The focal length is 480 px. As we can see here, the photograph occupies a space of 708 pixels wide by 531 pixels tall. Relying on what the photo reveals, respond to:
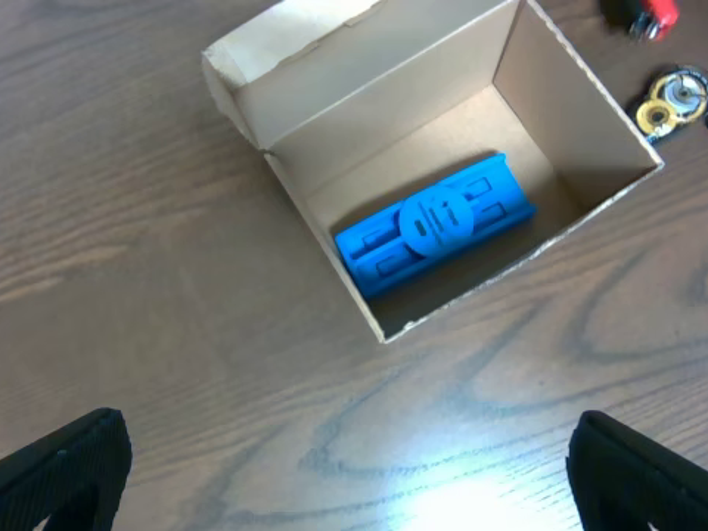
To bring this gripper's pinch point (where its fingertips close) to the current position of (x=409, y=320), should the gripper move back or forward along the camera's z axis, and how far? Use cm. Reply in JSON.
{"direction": "forward", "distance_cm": 27.0}

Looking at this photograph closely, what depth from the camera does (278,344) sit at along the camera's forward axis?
1.214 ft

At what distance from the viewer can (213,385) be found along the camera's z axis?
36.8cm

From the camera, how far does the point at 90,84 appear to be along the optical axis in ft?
1.372

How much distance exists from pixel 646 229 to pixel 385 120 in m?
0.214

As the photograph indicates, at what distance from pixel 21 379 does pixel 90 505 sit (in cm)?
37.5

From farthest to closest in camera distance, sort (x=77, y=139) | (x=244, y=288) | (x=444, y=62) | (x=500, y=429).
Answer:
1. (x=77, y=139)
2. (x=244, y=288)
3. (x=500, y=429)
4. (x=444, y=62)

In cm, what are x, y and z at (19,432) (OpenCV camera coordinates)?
(-26.7, 13.3, 37.2)

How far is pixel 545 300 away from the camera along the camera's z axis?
362mm

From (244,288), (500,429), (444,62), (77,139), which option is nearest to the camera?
(444,62)

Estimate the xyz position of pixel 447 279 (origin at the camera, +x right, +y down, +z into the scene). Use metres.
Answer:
(0.071, 0.011, 0.368)

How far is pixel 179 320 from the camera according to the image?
1.241 feet

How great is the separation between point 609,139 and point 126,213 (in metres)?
0.363

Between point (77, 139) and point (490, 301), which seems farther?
point (77, 139)

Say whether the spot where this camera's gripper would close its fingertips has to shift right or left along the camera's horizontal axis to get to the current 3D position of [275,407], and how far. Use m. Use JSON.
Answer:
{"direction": "left", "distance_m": 0.057}

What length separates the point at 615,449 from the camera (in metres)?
0.080

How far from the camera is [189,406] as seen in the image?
14.44 inches

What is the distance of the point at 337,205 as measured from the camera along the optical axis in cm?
38.4

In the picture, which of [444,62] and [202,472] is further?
[202,472]

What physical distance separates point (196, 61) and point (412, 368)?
12.51 inches

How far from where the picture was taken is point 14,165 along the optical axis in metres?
0.411

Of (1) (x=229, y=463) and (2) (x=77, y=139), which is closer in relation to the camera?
(1) (x=229, y=463)

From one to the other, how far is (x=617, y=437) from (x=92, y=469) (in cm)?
9.1

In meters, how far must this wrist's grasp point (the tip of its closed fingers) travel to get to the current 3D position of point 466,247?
0.274

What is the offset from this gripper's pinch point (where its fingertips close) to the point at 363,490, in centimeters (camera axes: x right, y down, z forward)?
(1.0, 13.0, 25.3)

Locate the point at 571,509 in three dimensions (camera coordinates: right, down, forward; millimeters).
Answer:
(153, 172, 337)

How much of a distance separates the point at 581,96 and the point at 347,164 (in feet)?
0.557
